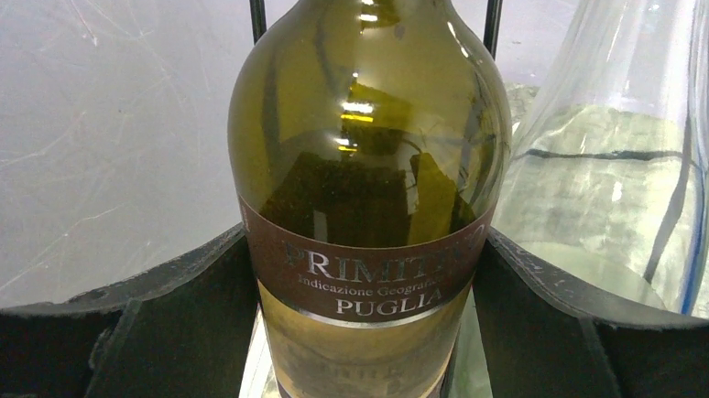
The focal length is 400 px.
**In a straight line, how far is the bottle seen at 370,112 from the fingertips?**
8.0 cm

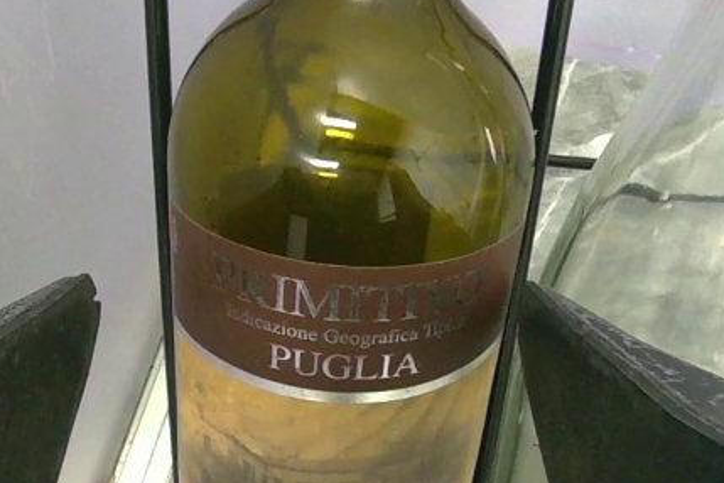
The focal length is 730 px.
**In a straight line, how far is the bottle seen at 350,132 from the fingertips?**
4.5 cm

